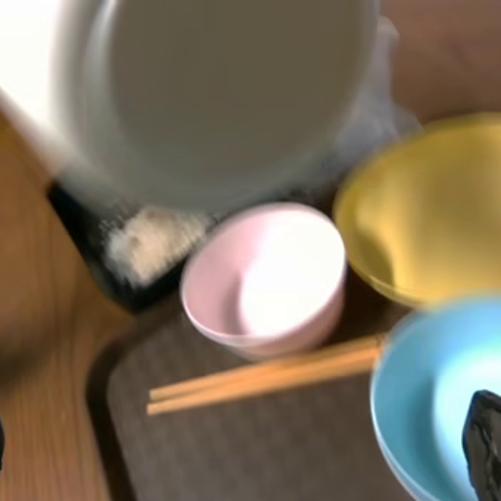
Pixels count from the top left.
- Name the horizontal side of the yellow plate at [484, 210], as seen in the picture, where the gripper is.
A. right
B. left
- B
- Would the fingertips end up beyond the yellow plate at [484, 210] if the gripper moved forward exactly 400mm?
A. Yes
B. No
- A
